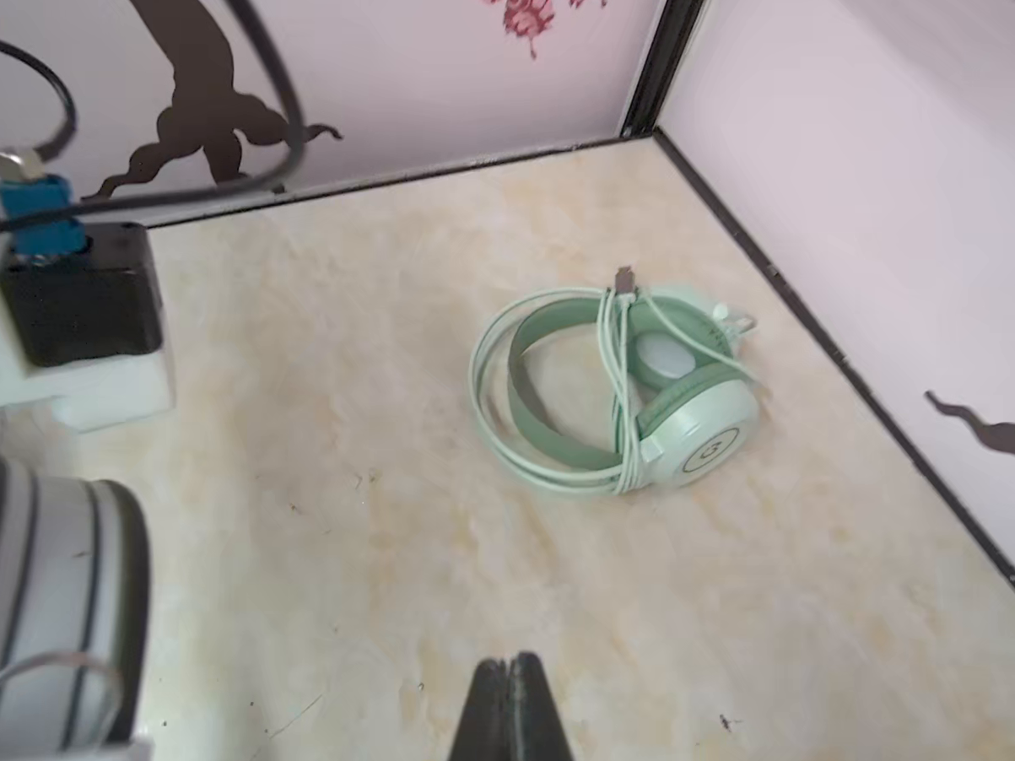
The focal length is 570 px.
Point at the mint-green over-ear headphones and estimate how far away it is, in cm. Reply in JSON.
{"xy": [668, 340], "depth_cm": 46.2}
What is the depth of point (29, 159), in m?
0.138
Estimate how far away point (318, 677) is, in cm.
36.3
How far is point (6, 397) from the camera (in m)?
0.145
